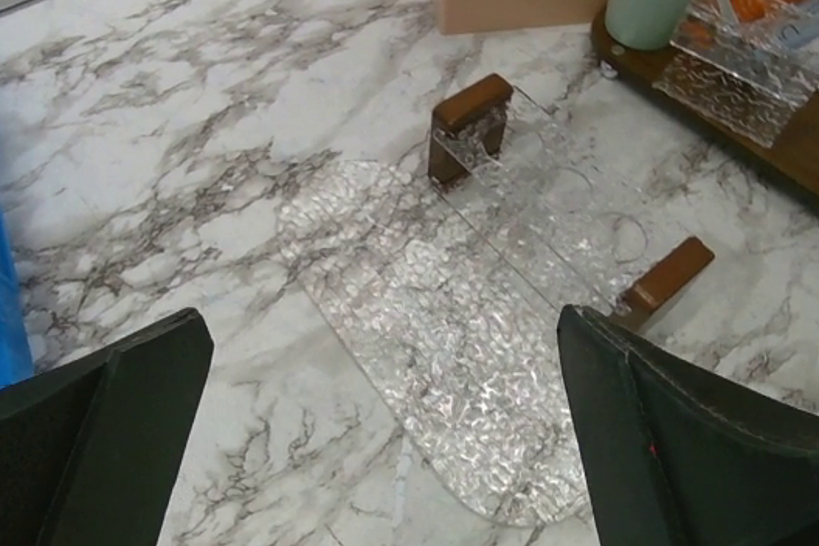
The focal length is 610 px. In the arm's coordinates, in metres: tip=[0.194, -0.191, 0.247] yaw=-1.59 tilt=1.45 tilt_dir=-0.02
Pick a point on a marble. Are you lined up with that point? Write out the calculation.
Marble: at (391, 469)
Where the gripper would land, going straight down: (396, 500)
Gap right in the picture: about -0.002 m
Gap up in the picture: about 0.017 m
Picture right, in the arm's axes = (cos(yaw), sin(yaw)) = (cos(-1.59), sin(-1.59)) = (-0.019, -1.000)
Picture up, in the arm's axes = (-sin(yaw), cos(yaw)) = (1.000, -0.019)
Move = gap right * picture right + gap up * picture up = -0.002 * (-0.019, -1.000) + 0.017 * (1.000, -0.019) = (0.017, 0.002) m
Goal = tip + move = (0.194, -0.191) + (0.017, 0.002) = (0.211, -0.189) m
Distance to move = sqrt(0.017^2 + 0.002^2) = 0.017 m
Lined up (within 0.02 m)? 0.017 < 0.02, so yes
